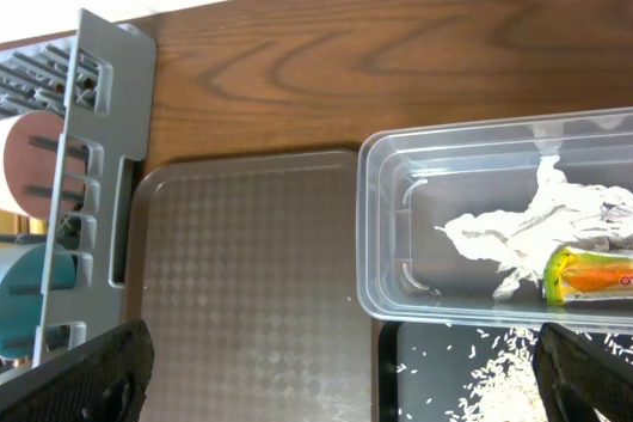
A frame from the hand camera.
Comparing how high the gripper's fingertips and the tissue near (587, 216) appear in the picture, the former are lower.
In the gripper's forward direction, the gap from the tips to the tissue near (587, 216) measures 198 mm.
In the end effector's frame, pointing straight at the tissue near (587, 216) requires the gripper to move down.
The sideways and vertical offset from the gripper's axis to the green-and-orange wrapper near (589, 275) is 186 mm to the right and 90 mm down.
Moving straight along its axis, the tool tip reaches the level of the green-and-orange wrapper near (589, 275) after 171 mm.
